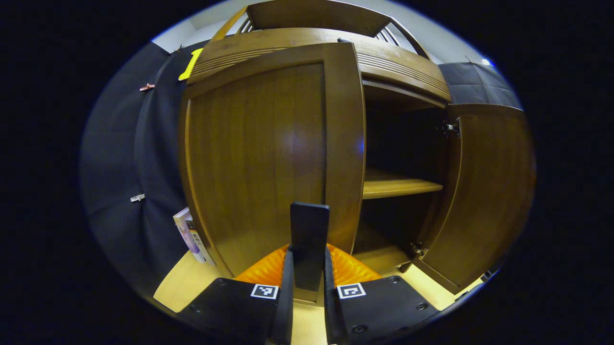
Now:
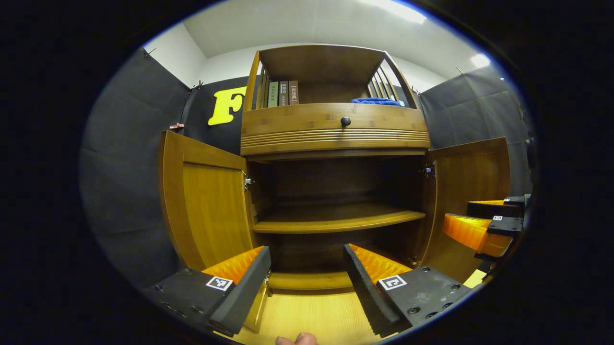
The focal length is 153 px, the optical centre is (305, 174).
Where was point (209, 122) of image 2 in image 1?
[179, 78]
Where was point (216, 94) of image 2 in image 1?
[193, 52]
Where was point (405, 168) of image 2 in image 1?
[413, 127]
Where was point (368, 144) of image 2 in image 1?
[376, 73]
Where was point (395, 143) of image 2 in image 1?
[411, 81]
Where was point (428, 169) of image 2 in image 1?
[449, 127]
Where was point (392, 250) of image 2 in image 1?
[387, 231]
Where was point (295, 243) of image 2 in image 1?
hidden
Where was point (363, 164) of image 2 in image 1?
hidden
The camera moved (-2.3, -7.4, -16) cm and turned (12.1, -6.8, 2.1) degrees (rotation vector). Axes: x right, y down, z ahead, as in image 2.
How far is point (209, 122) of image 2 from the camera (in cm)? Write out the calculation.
Match in image 1: (179, 78)
Lens distortion: too large to triangulate
Depth ≈ 81.7 cm
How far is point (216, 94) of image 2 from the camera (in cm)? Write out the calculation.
Match in image 1: (193, 52)
Lens distortion: too large to triangulate
Depth ≈ 83.3 cm
